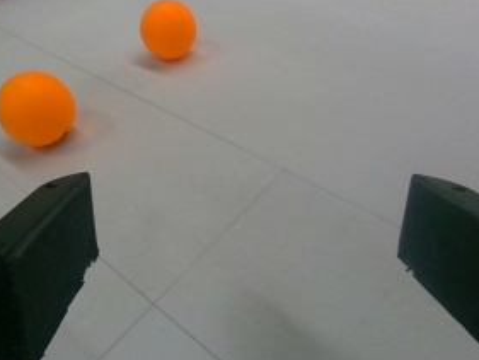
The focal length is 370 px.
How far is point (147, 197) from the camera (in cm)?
18.1
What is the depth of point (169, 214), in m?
0.173
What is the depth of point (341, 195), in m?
0.177
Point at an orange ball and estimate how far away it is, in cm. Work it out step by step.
Position in the image: (36, 101)
Endpoints: (34, 72), (34, 145)
Apparent size = 145 - 72 = 73 px
True size ≈ 3.8 cm
Depth = focal length * true size / apparent size = 370 * 3.8 / 73 = 19.3 cm
